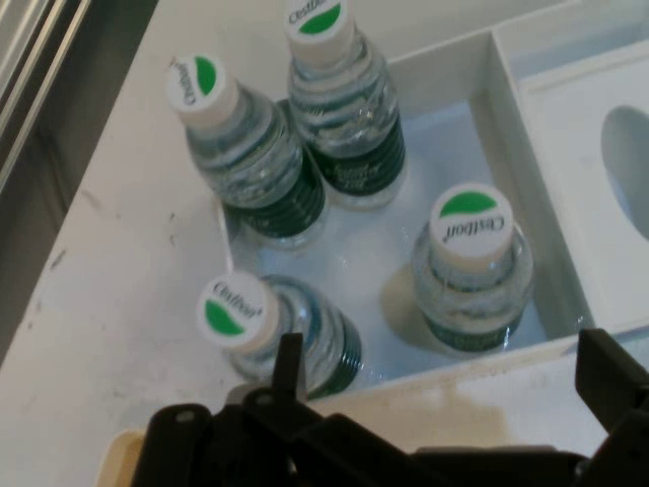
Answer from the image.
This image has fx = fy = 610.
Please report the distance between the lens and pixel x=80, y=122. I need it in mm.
Approx. 783mm.
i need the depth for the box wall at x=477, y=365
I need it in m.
Approx. 0.333m.
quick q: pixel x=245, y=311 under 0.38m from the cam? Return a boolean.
True
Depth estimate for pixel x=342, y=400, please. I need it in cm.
Approx. 35.5cm.
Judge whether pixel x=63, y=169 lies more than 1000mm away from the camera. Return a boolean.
False
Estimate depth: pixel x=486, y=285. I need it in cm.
Approx. 26.1cm.
